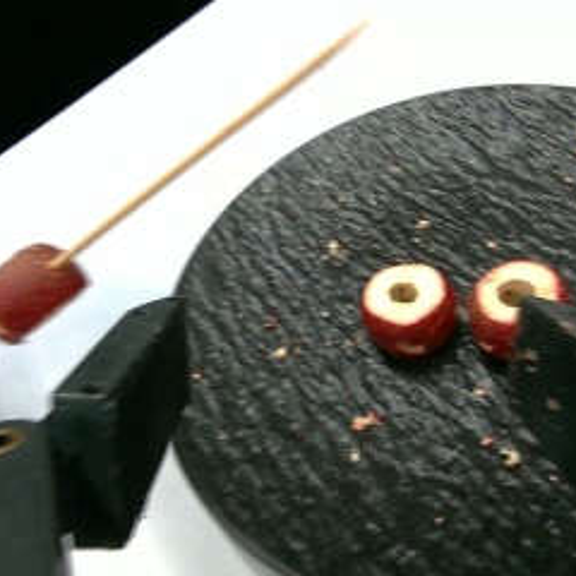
(1) in this photo, which way does the larger red fruit chunk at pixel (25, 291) have to slide to end up at the round black textured plate at pixel (562, 176): right or left?
Solution: Right
(2) to bring the round black textured plate at pixel (562, 176) to the larger red fruit chunk, closer to camera or farther from camera?
Solution: Closer
(3) Considering only the vertical axis of the image, is the larger red fruit chunk down or up from the round black textured plate at pixel (562, 176)?
Solution: Down
